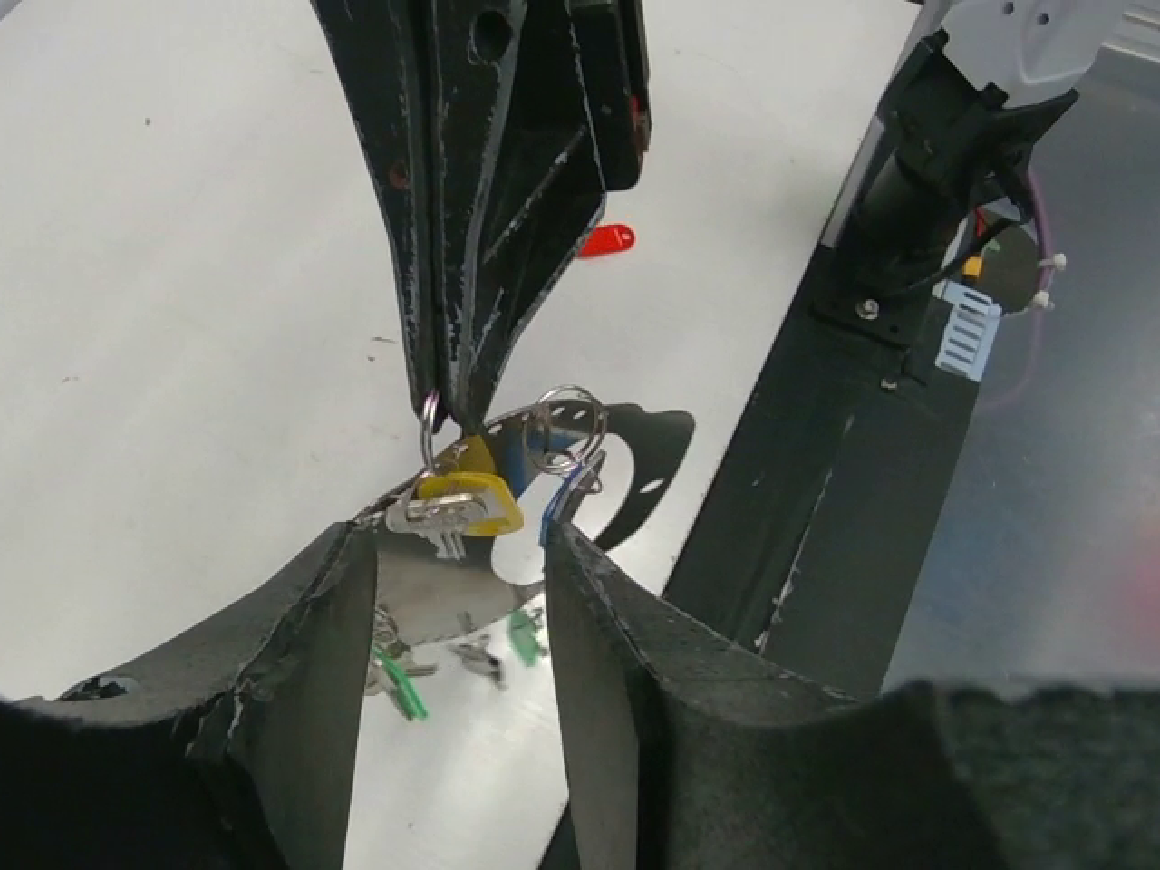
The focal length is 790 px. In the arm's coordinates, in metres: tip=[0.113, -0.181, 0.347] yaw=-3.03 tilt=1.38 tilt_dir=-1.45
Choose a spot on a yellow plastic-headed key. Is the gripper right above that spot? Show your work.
Yellow plastic-headed key: at (463, 481)
Going straight down, the gripper lands at: (474, 757)
Offset right in the picture ~ 0.000 m
Offset up in the picture ~ 0.027 m
Picture right, in the arm's axes = (cos(yaw), sin(yaw)) = (cos(-3.03), sin(-3.03)) = (-0.994, -0.111)
Picture up, in the arm's axes = (-sin(yaw), cos(yaw)) = (0.111, -0.994)
Move = offset right * picture right + offset up * picture up = 0.000 * (-0.994, -0.111) + 0.027 * (0.111, -0.994) = (0.003, -0.027) m
New position = tip + move = (0.113, -0.181) + (0.003, -0.027) = (0.116, -0.208) m
Distance to move = sqrt(0.003**2 + (-0.027)**2) = 0.027 m
Lined up (within 0.02 m)? 0.027 >= 0.02, so no
